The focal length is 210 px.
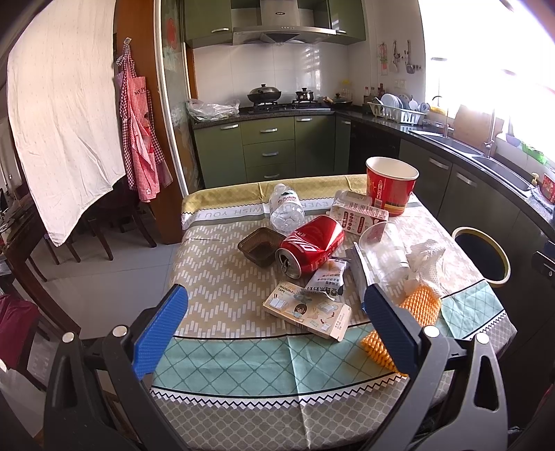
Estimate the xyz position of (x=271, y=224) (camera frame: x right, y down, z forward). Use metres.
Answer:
(-0.008, -0.005, 0.445)

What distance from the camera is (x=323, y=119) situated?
172.3cm

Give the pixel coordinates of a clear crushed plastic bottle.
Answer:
(285,207)

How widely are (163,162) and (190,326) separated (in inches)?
46.92

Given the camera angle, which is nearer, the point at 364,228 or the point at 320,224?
the point at 320,224

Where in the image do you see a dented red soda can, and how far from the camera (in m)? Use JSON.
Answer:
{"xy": [310, 246], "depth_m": 0.308}

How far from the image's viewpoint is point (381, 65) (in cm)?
142.8

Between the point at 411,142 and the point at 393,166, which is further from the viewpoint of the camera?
the point at 411,142

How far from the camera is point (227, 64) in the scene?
1.67 m

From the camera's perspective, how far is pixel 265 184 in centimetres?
56.0

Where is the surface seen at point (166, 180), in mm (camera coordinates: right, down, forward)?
(-704, -300, 1234)

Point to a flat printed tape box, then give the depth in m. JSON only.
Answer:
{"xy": [307, 312], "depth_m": 0.266}

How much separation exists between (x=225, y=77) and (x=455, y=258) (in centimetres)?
231.4

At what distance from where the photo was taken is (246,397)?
0.19m

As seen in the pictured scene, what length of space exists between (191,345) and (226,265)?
0.516ft

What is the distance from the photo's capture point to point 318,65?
1800mm

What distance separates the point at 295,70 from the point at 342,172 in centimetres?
121.7

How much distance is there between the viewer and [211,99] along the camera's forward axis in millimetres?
1850

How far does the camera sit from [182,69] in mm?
1290

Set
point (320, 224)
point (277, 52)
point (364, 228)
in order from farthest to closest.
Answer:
point (277, 52) > point (364, 228) > point (320, 224)
